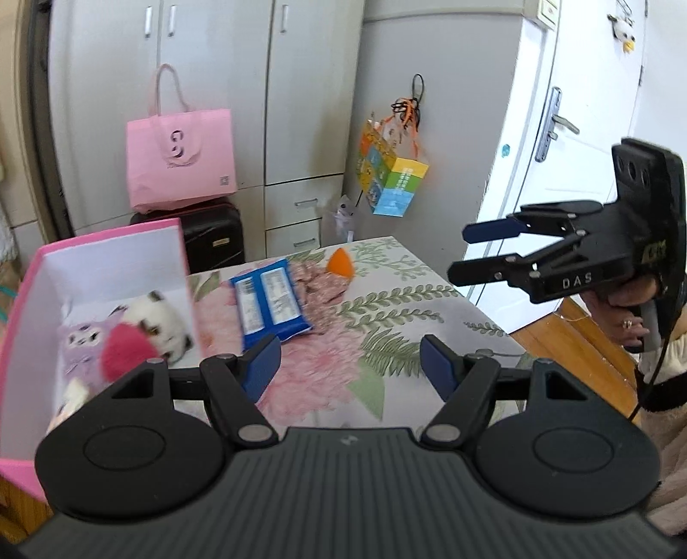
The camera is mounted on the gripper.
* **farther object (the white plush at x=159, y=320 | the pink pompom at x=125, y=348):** The white plush
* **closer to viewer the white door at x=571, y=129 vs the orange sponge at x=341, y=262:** The orange sponge
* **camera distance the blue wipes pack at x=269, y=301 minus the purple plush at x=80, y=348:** 13.6 cm
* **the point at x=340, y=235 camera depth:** 127.0 cm
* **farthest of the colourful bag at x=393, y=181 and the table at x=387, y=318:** The colourful bag
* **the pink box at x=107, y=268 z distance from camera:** 32.7 cm
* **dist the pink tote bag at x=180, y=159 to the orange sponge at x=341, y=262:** 62.5 cm
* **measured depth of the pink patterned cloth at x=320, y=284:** 42.0 cm
